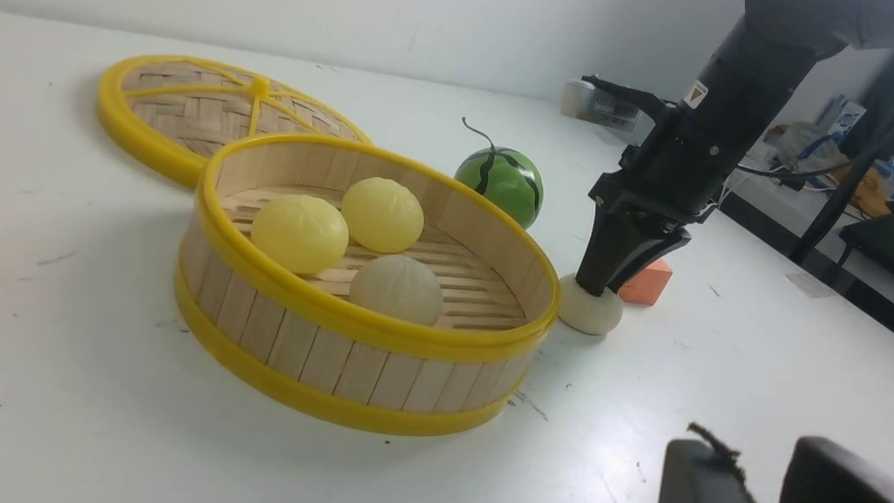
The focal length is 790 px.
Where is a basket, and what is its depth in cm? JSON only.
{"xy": [373, 324], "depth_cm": 37.9}
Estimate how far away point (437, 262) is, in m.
0.539
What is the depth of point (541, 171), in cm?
88.8
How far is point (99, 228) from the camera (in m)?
0.466
